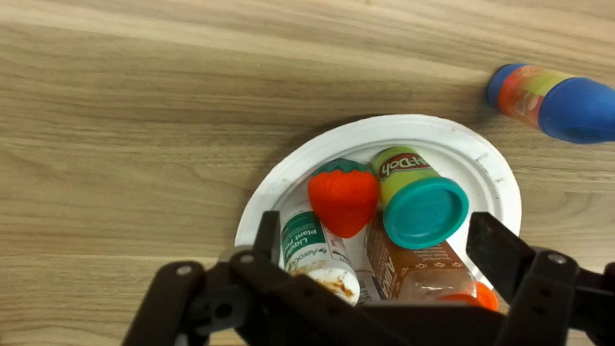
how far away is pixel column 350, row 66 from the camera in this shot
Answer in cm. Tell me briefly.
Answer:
Looking through the camera, pixel column 350, row 66 is about 21.9 cm away.
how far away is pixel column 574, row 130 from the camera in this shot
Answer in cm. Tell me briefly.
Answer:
Looking through the camera, pixel column 574, row 130 is about 17.6 cm away.
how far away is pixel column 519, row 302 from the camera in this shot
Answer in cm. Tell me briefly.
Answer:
Looking through the camera, pixel column 519, row 302 is about 8.8 cm away.
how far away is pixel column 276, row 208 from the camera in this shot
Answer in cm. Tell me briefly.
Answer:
Looking through the camera, pixel column 276, row 208 is about 24.0 cm away.
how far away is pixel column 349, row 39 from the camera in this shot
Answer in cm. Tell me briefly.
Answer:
Looking through the camera, pixel column 349, row 39 is about 21.2 cm away.
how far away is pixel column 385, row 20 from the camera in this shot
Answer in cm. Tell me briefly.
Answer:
Looking through the camera, pixel column 385, row 20 is about 21.0 cm away.
